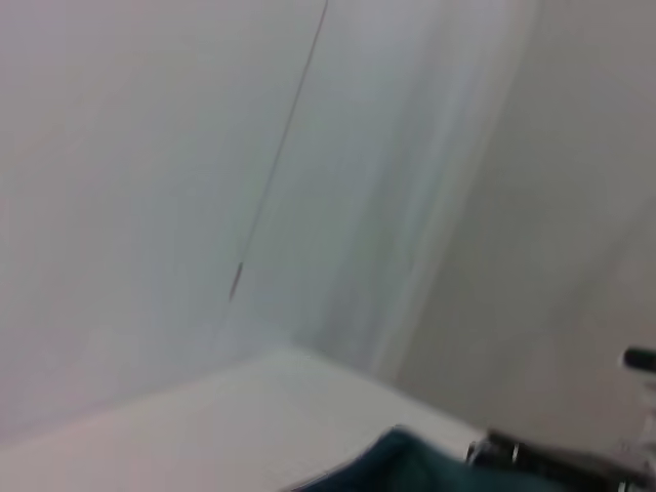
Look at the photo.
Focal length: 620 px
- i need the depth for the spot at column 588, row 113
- About 161.5 centimetres.
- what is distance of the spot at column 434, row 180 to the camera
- About 130.1 centimetres.
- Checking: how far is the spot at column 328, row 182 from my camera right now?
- About 81.0 centimetres.
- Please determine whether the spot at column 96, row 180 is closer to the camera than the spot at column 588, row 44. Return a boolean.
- True
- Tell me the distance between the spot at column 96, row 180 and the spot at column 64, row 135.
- About 4.8 centimetres.
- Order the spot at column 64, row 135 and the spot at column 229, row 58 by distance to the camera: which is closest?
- The spot at column 64, row 135.
